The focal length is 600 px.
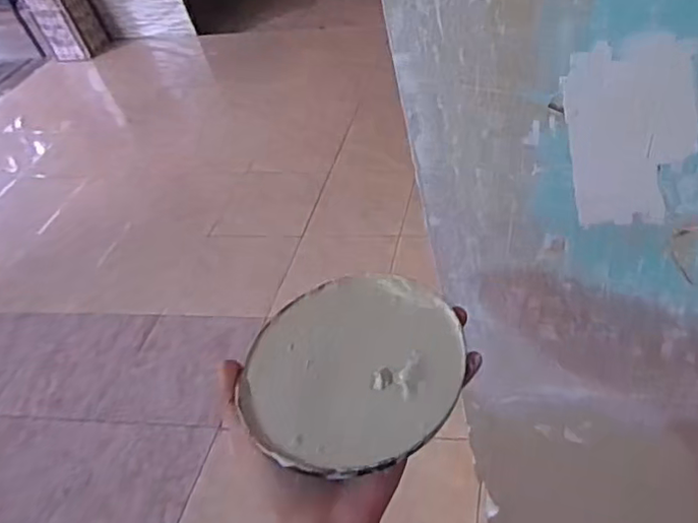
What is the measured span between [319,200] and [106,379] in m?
0.955

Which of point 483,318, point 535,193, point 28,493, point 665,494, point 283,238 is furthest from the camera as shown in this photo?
point 283,238

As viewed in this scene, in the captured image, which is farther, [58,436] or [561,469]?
[58,436]

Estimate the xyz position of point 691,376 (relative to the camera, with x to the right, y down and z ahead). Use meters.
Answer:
(0.366, 0.124, 0.607)

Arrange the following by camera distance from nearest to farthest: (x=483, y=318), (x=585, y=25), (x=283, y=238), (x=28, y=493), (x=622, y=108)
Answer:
(x=585, y=25) < (x=622, y=108) < (x=483, y=318) < (x=28, y=493) < (x=283, y=238)

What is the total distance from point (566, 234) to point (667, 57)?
186 mm

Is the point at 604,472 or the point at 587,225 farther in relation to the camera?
the point at 604,472

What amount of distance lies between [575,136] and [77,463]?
1.884 metres

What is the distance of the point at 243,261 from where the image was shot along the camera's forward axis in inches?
97.16

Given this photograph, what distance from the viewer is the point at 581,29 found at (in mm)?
365

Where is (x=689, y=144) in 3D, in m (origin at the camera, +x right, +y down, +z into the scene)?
(0.256, -0.087, 0.409)

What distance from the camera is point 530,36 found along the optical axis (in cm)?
37.9

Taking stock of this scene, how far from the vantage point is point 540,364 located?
655mm

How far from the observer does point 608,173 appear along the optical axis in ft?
1.471

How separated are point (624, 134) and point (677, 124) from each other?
0.039 m

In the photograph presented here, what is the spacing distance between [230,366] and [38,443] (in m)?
1.819

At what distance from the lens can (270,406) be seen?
0.418 metres

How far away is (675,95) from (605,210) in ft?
0.395

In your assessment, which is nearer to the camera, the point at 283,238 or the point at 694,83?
the point at 694,83

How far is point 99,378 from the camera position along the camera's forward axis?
2.161 m

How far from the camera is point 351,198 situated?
2576 mm

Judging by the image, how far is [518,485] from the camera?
4.531ft

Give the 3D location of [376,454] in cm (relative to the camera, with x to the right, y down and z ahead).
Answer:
(2.0, 11.2, 38.2)
